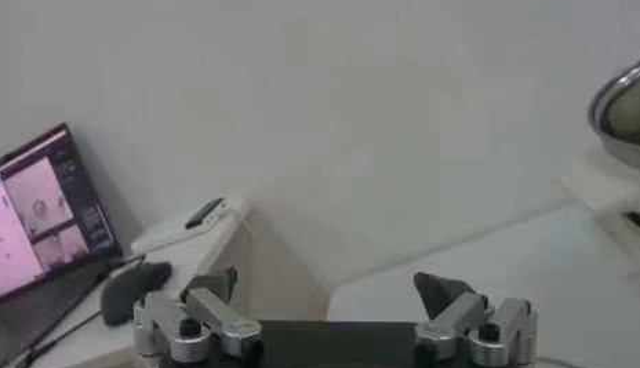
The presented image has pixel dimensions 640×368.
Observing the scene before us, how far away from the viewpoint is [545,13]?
588 mm

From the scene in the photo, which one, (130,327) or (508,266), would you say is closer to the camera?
(130,327)

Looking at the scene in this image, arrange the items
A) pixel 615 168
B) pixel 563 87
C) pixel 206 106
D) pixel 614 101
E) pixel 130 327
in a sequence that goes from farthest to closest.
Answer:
1. pixel 206 106
2. pixel 563 87
3. pixel 130 327
4. pixel 614 101
5. pixel 615 168

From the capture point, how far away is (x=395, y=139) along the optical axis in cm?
68.4

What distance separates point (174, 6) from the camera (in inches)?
26.27

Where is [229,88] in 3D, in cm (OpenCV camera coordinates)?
(-14.1, -14.8, 69.9)

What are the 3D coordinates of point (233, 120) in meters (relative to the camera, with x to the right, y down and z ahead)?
(-0.138, -0.101, 0.716)

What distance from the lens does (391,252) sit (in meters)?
0.75

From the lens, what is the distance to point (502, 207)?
0.69 m

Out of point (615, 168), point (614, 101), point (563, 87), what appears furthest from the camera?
point (563, 87)

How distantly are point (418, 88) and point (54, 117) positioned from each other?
616 millimetres

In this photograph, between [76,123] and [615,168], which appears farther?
[76,123]

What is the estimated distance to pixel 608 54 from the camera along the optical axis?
1.952 ft

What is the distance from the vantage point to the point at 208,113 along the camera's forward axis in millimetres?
720

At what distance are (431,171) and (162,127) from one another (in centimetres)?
43.9

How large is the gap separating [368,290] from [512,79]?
37.8cm

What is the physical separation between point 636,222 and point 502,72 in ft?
1.09

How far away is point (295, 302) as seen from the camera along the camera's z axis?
82.0 centimetres

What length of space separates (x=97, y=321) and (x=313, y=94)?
16.62 inches

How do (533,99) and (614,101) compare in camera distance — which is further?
(533,99)

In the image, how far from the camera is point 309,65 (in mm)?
665

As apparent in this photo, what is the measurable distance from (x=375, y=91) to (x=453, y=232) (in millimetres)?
253

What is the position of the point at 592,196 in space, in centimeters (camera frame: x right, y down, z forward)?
(19.3, 0.9, 32.5)
